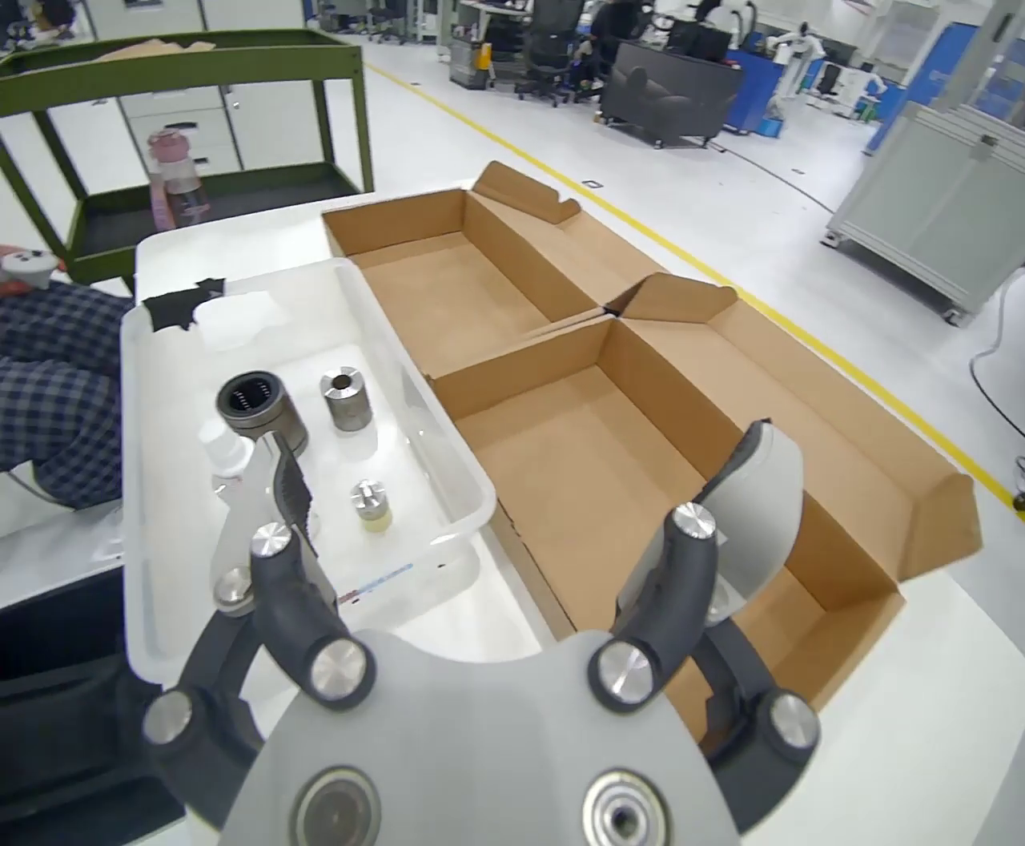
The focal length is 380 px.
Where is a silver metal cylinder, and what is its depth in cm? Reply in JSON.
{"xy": [343, 388], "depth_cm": 35.3}
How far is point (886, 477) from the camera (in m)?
0.391
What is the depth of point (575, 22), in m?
3.452
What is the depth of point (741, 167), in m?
3.379
